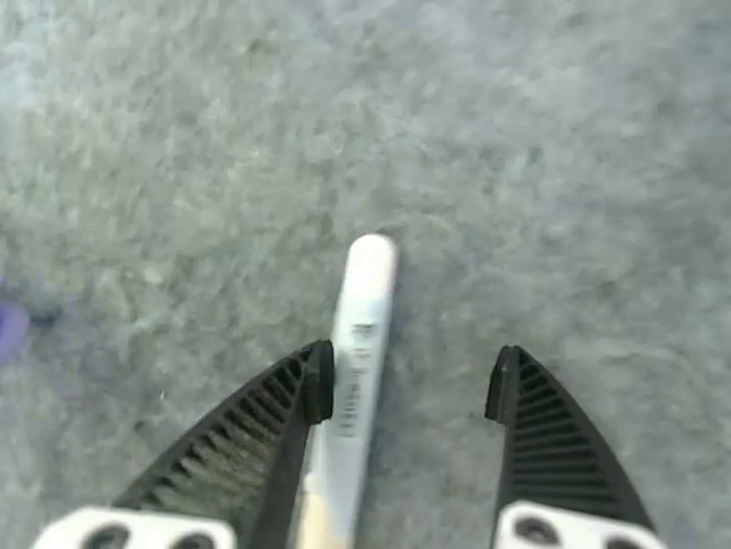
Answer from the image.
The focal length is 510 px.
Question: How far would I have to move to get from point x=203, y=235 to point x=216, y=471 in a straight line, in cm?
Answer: 7.0 cm

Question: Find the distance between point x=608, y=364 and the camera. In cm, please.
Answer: 12.5 cm

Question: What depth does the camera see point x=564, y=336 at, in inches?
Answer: 5.0 in

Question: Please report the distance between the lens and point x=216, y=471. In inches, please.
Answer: 3.4 in

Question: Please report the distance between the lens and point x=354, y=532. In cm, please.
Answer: 13.2 cm

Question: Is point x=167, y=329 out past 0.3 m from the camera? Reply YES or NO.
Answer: NO

